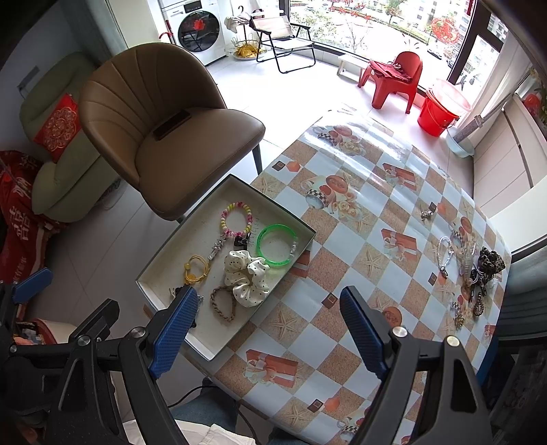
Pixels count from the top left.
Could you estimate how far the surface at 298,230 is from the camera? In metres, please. about 0.384 metres
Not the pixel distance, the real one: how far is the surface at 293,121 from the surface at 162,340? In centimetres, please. about 145.5 centimetres
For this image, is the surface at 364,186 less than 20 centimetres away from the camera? nope
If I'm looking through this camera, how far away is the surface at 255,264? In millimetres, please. about 337 millimetres
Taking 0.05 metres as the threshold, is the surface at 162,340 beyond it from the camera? yep
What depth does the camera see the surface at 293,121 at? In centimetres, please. about 126.8 centimetres
